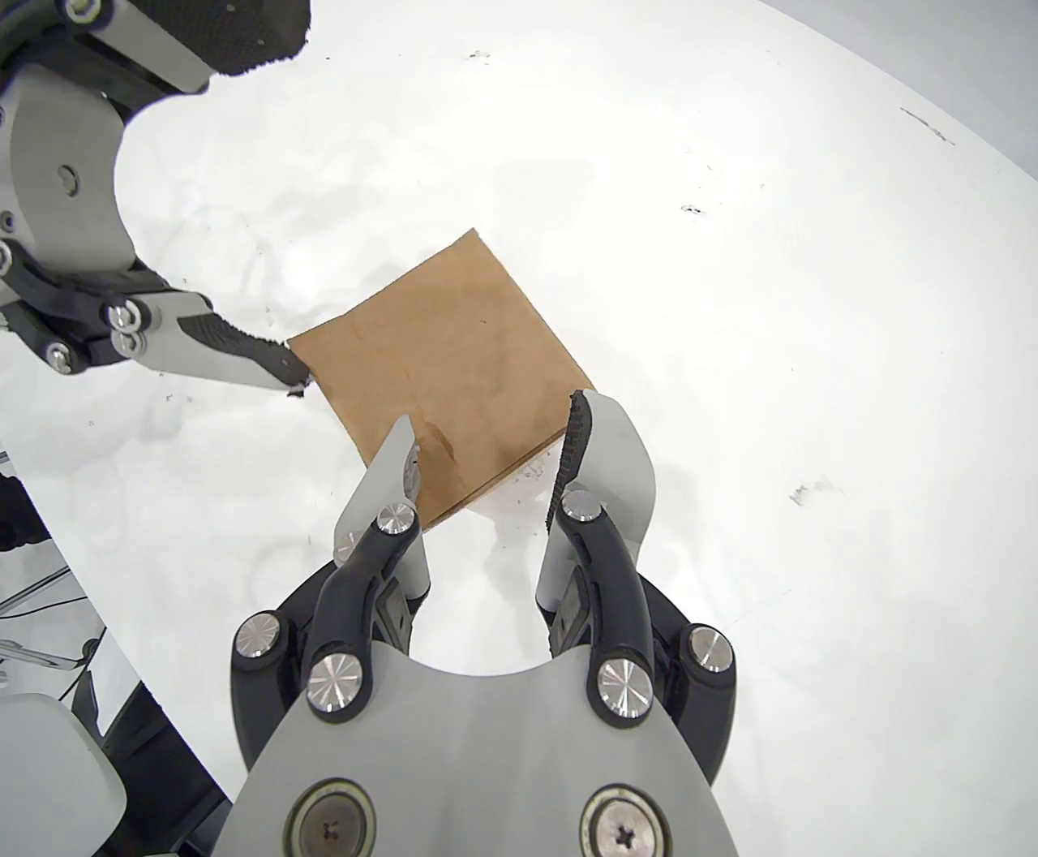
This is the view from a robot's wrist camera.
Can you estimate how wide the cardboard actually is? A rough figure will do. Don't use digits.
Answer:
Three inches
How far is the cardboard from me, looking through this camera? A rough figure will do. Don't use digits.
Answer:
Five inches
